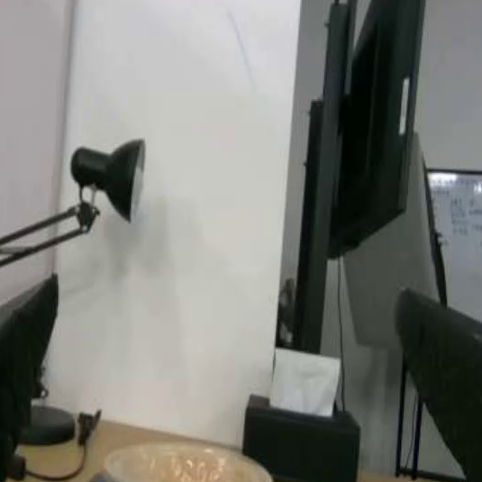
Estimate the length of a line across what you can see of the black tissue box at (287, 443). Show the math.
Physical size: about 19.5 cm
Endpoints: (244, 435), (358, 456)
Size in pixels = sqrt((358 - 244)^2 + (456 - 435)^2) = 116 px
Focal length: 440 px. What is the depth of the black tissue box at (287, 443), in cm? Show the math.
Depth = focal length * physical size / size in pixels = 440 * 19.5 / 116 = 74.0 cm
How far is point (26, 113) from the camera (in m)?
1.016
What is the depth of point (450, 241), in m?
2.633
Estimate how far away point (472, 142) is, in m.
2.755
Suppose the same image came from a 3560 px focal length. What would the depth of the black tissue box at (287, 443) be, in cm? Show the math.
Depth = focal length * physical size / size in pixels = 3560 * 19.5 / 116 = 598.4 cm
